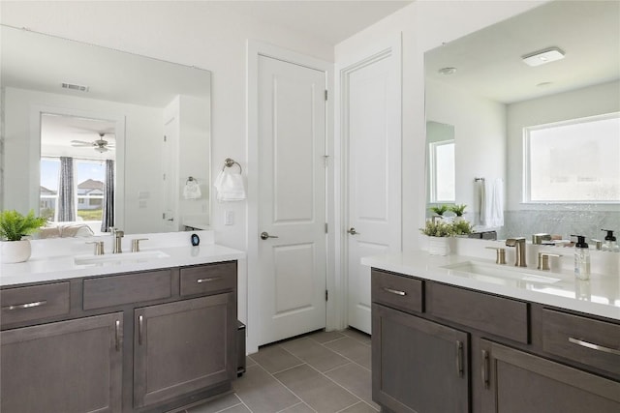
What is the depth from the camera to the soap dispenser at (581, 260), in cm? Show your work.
Edges: (582, 235), (582, 280)
Actual size across the line of sight ≈ 19.2 cm
Size in pixels = 280 − 235 = 45 px
Focal length ≈ 350 px
Distance = focal length × actual size / size in pixels = 350 × 19.2 / 45 = 149.3 cm
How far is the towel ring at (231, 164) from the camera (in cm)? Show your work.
Edges: (223, 165), (242, 169)
Actual size across the line of sight ≈ 14.4 cm
Size in pixels = √((242 − 223)² + (169 − 165)²) = 19 px
Distance = focal length × actual size / size in pixels = 350 × 14.4 / 19 = 265.3 cm
